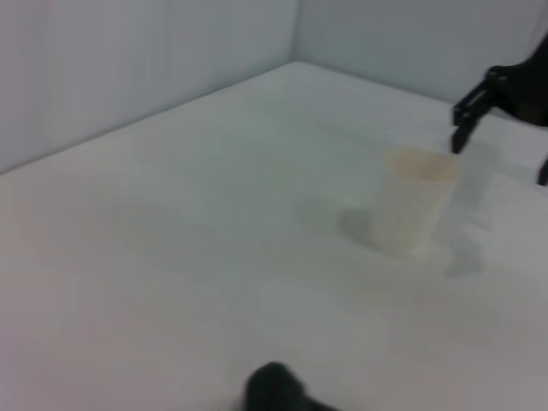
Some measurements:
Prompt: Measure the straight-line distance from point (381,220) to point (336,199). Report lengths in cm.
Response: They're about 8.9 centimeters apart.

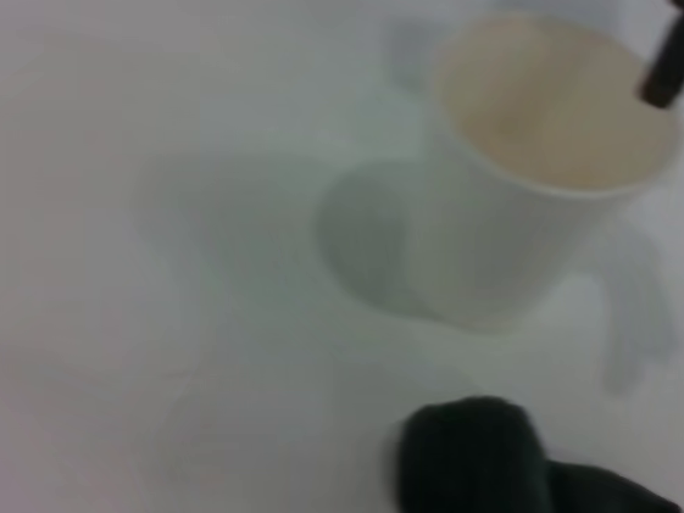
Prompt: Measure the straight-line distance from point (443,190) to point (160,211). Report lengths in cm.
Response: They're about 10.2 centimeters apart.

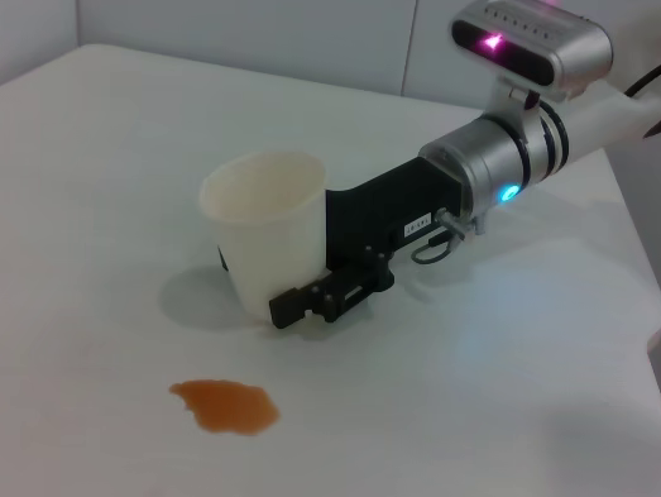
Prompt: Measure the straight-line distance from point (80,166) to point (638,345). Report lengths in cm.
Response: They're about 41.6 centimeters apart.

